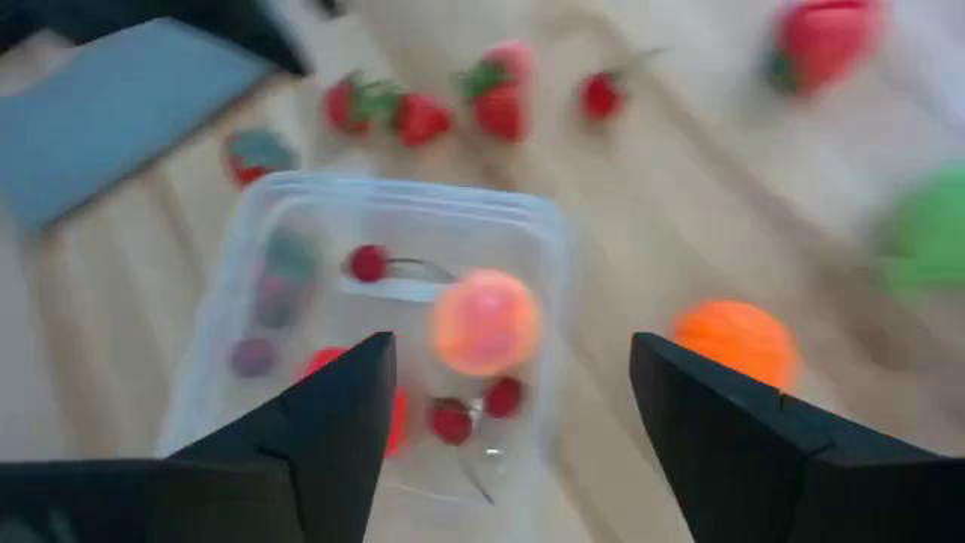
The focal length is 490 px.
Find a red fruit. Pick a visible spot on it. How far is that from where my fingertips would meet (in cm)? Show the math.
Where the fingertips would meet: at (527, 353), depth ≈ 10.9 cm
Red fruit: at (450, 421), depth ≈ 24.6 cm
Forward = object depth - fingertip depth = 24.6 - 10.9 = 13.7 cm
Right of the fingertips ≈ -2.6 cm
Down from the fingertips ≈ 5.7 cm
Straight-line distance = √(forward² + right² + down²) = √(13.7² + (-2.6)² + 5.7²) = 15.1 cm
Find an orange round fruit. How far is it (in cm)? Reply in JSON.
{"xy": [729, 331], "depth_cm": 21.6}
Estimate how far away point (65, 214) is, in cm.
35.9
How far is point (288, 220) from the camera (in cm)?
26.5
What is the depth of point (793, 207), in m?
0.259
